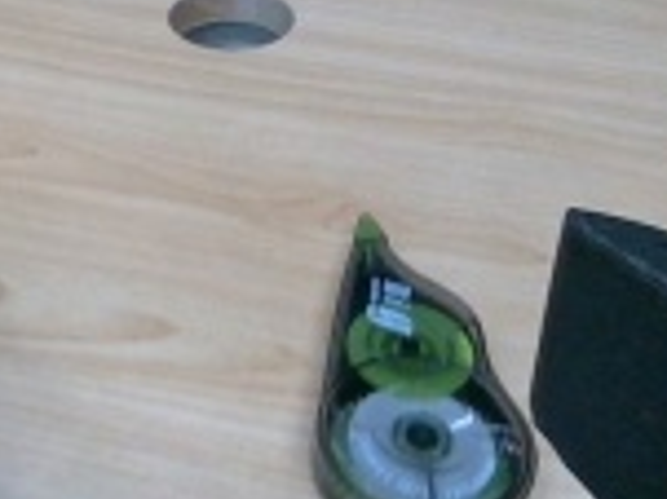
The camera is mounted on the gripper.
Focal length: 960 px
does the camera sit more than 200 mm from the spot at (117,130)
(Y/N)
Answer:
Y
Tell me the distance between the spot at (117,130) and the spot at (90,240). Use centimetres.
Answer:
5.6 cm
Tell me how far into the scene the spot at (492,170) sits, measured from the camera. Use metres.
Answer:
0.327 m
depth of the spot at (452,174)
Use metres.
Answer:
0.324 m
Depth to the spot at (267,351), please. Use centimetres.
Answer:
26.1 cm
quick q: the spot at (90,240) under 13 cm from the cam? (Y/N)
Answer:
N
